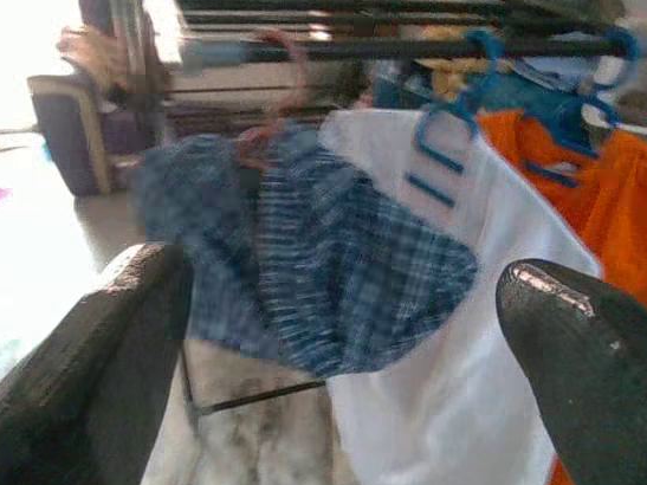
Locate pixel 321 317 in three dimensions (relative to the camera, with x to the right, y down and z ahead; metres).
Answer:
(-0.002, 0.065, 0.420)

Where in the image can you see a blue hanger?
[448, 138]

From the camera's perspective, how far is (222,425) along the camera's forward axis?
100.8 centimetres

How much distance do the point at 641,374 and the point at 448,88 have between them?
3.677 ft

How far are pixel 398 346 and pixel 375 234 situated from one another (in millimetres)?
98

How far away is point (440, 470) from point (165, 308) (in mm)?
649

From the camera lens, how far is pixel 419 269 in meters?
0.385

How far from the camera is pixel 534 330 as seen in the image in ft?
0.289

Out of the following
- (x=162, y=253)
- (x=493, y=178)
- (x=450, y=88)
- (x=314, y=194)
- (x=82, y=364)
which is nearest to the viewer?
(x=82, y=364)

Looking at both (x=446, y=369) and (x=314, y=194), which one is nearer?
(x=314, y=194)

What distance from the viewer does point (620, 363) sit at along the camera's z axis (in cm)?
6.6

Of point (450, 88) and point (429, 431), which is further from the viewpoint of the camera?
point (450, 88)

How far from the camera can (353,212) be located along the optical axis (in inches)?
15.39

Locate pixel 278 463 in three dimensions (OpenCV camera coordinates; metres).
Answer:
(-0.088, 0.432, 0.943)

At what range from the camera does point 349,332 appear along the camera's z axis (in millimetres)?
417

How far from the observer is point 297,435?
3.274 feet

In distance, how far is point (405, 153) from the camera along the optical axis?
53.7cm

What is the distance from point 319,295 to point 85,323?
0.352 meters
